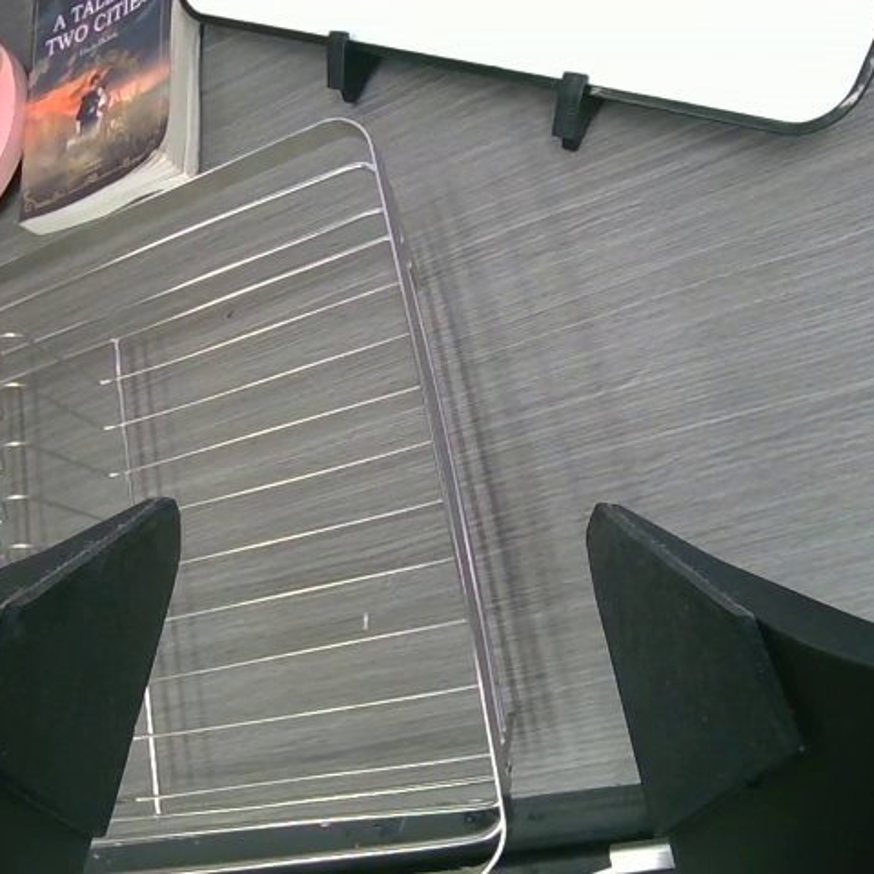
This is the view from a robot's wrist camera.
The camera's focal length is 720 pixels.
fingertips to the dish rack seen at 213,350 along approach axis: 246 millimeters
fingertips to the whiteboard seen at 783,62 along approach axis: 247 millimeters
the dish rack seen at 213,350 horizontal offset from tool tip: left: 111 millimeters
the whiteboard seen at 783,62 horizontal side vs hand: right
